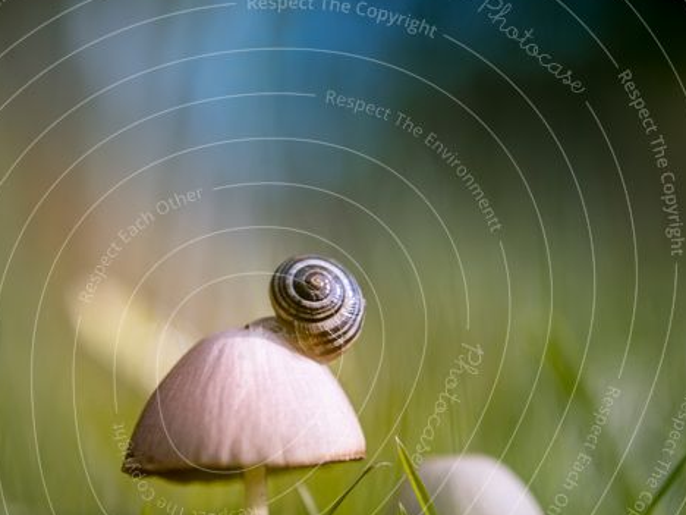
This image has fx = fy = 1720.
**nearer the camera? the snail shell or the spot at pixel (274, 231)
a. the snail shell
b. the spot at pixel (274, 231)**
a.

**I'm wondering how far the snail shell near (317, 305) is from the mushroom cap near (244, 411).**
1.5 centimetres

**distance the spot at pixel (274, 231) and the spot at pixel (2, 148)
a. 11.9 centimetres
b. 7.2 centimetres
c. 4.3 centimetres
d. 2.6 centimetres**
c.

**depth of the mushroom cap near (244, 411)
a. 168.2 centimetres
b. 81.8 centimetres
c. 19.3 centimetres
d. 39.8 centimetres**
c.

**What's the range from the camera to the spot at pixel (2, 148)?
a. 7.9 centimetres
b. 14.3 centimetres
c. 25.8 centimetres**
c.

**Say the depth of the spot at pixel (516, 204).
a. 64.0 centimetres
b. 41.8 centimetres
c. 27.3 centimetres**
c.

